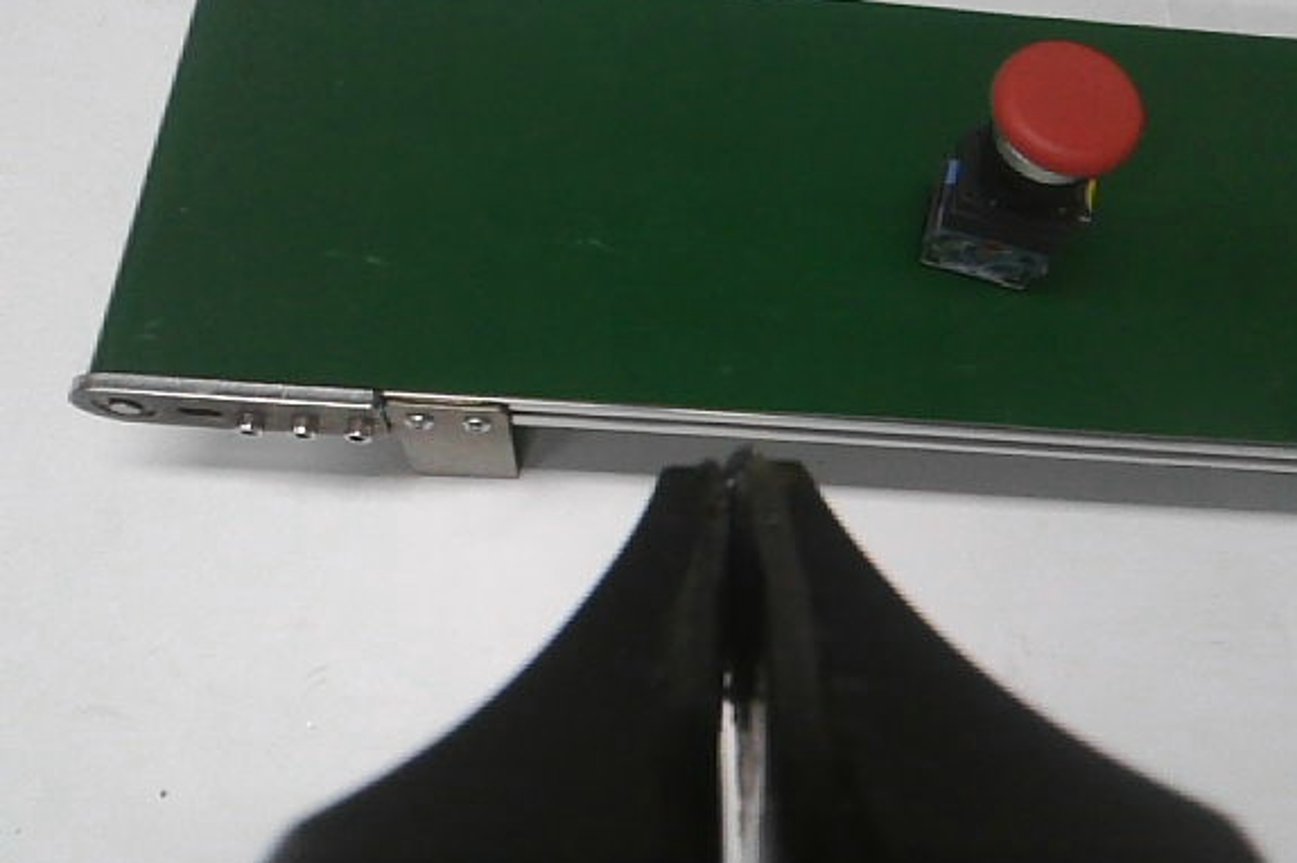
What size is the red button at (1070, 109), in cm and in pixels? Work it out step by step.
Physical size: about 3.8 cm
Edge pixels: (997, 73), (1137, 143)
Size in pixels = sqrt((1137 - 997)^2 + (143 - 73)^2) = 157 px
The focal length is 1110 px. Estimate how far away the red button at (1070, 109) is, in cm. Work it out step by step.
Distance = focal length * physical size / size in pixels = 1110 * 3.8 / 157 = 26.9 cm
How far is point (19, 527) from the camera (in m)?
0.34
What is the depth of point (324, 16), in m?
0.35
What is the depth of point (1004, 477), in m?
0.38
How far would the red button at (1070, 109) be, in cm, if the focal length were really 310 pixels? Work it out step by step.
Distance = focal length * physical size / size in pixels = 310 * 3.8 / 157 = 7.5 cm
